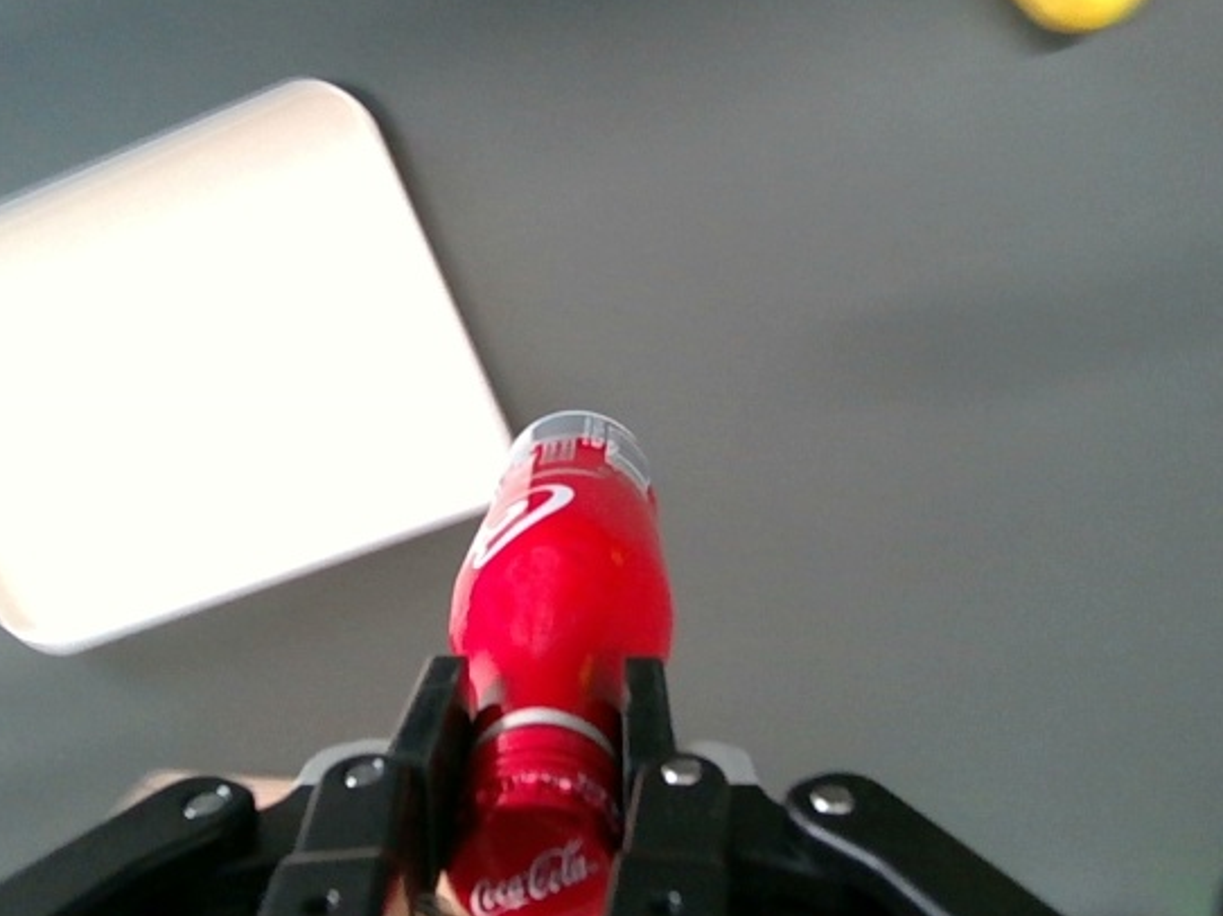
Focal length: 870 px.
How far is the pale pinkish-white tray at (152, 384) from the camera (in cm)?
49.2
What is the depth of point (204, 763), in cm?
56.5
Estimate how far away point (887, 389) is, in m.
0.479
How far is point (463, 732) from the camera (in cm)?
13.7
